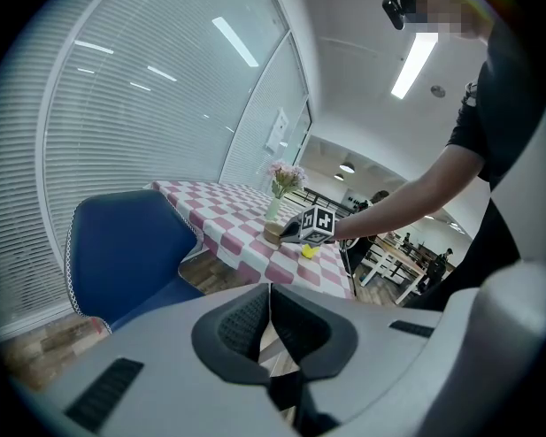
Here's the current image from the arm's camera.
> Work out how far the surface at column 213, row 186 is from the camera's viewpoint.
93.3 cm
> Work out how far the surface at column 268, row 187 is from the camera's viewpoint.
213.4 cm
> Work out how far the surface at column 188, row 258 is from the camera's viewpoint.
115.6 cm
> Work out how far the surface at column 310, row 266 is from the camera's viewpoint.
46.9 cm
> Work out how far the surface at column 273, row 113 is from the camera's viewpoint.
125.4 cm
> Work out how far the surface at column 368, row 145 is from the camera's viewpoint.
244.6 cm
